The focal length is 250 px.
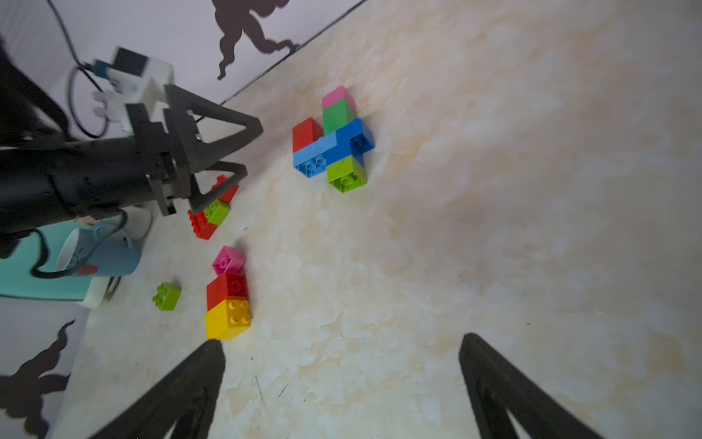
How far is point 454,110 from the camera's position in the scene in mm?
253

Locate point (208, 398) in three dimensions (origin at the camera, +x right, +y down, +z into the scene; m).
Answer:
(-0.047, 0.062, 0.087)

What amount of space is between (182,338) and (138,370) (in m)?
0.12

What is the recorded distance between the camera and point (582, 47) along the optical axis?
0.21 metres

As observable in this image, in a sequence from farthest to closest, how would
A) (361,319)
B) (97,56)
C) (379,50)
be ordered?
1. (97,56)
2. (379,50)
3. (361,319)

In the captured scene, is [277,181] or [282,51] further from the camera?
[282,51]

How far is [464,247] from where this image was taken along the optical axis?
208mm

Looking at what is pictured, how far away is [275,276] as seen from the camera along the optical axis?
1.014 feet

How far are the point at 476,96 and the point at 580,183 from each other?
11.5cm

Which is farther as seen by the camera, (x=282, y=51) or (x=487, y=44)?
(x=282, y=51)

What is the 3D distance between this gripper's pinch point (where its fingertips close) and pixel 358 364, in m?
0.15

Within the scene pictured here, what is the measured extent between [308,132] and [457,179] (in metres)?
0.18

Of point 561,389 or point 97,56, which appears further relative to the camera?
point 97,56

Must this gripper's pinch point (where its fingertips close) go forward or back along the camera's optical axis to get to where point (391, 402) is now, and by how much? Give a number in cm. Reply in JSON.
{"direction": "forward", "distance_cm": 10.5}

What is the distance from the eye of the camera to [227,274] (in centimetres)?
31.4

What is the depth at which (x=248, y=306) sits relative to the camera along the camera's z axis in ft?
1.02

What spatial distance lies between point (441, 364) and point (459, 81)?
0.25m

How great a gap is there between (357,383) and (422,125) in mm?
246

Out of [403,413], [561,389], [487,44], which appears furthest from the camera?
[487,44]

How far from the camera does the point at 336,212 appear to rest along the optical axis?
291mm

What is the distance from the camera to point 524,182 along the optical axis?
20.1cm

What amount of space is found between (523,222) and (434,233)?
67 millimetres

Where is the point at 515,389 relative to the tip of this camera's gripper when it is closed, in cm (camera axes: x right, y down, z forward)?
(4.7, -0.5, -2.8)

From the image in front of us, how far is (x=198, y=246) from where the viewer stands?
1.380 ft

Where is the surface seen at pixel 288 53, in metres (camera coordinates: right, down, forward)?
(-0.105, -0.289, 0.484)

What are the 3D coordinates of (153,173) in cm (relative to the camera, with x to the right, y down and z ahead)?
(-15.7, -2.9, 20.5)

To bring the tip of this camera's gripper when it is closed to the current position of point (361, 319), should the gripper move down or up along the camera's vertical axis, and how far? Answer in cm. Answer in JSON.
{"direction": "down", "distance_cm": 4.6}
